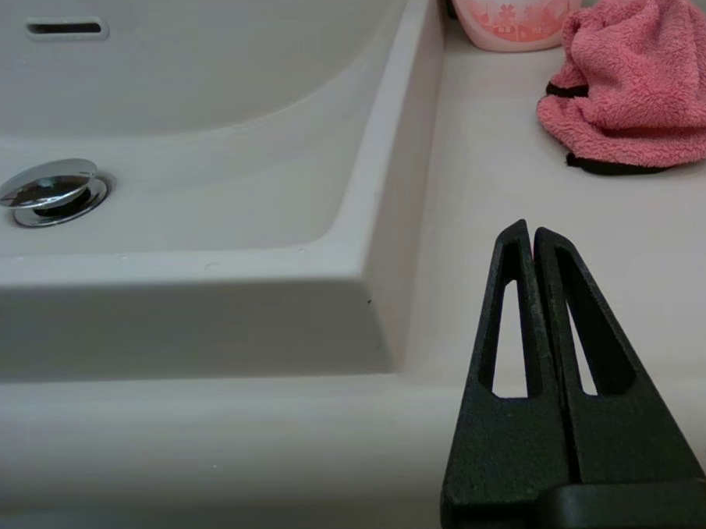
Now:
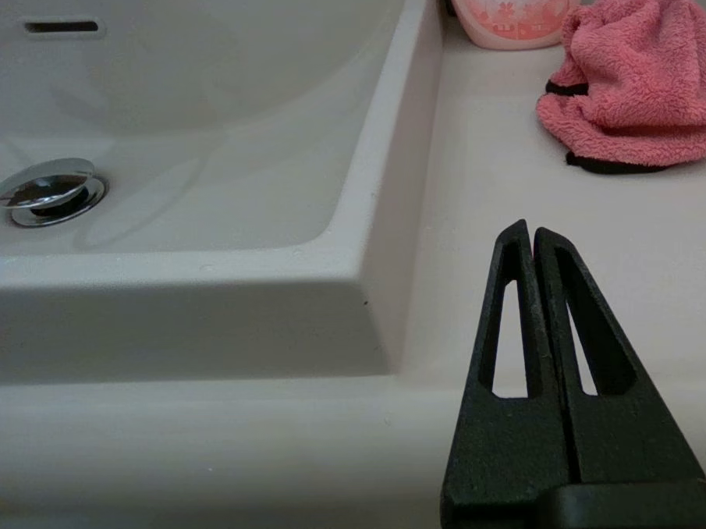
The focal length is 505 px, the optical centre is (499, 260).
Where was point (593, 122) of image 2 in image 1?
[593, 123]
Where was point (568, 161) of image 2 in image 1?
[568, 162]
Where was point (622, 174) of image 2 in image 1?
[622, 175]
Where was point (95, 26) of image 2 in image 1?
[98, 28]
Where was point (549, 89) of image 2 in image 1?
[550, 91]
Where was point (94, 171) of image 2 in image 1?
[96, 171]
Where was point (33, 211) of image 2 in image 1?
[35, 211]
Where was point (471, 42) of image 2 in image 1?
[472, 44]
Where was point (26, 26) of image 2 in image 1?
[30, 28]
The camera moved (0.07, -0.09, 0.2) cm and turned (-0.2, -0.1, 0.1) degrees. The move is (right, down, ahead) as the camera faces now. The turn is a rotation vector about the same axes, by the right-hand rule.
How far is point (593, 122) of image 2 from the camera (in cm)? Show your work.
Same point in image 1: (593, 123)
Lens distortion: small
Without the rotation = (593, 123) rotated by (0.2, 0.1, -0.1) degrees = (594, 121)
Shift in x = 594 - 593 = 1 px, too small to triangulate
Depth by eye ~ 29.5 cm
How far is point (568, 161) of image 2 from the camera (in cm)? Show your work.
Same point in image 1: (568, 162)
Lens distortion: small
Without the rotation = (568, 162) rotated by (0.2, 0.1, -0.1) degrees = (569, 160)
Shift in x = 569 - 568 = 1 px, too small to triangulate
Depth by eye ~ 30.4 cm
